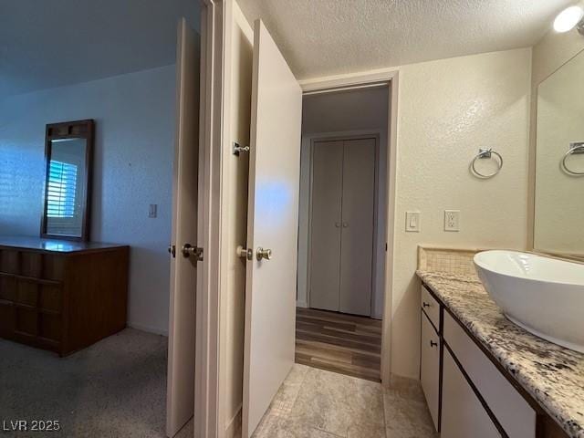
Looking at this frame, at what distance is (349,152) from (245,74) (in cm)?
183

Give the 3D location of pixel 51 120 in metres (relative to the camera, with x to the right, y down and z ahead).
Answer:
(-2.43, -0.99, 2.31)

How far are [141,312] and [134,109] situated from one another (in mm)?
1819

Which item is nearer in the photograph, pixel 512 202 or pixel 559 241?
pixel 559 241

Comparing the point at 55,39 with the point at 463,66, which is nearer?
the point at 463,66

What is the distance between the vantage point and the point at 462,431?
0.80m

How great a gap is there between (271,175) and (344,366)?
150 cm

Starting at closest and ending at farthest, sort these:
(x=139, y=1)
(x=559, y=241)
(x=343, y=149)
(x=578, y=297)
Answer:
(x=578, y=297) → (x=559, y=241) → (x=139, y=1) → (x=343, y=149)

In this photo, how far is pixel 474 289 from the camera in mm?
1046

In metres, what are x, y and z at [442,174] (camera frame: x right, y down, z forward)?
(0.92, -0.27, 1.40)

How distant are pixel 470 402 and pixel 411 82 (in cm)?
164

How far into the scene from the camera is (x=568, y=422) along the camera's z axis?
36 cm

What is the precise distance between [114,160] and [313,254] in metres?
2.27

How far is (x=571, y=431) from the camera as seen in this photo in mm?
356

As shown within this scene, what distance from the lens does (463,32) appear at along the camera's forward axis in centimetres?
119

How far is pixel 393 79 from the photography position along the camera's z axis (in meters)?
1.46

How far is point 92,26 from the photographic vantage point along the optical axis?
150 centimetres

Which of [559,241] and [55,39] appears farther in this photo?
[55,39]

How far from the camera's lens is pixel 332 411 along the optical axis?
50.2 inches

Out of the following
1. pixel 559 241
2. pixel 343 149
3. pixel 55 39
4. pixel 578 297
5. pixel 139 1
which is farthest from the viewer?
pixel 343 149

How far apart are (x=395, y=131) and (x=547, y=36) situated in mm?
808

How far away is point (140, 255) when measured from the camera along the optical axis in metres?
2.04

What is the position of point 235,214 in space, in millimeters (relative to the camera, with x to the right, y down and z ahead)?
(-274, -20, 1114)
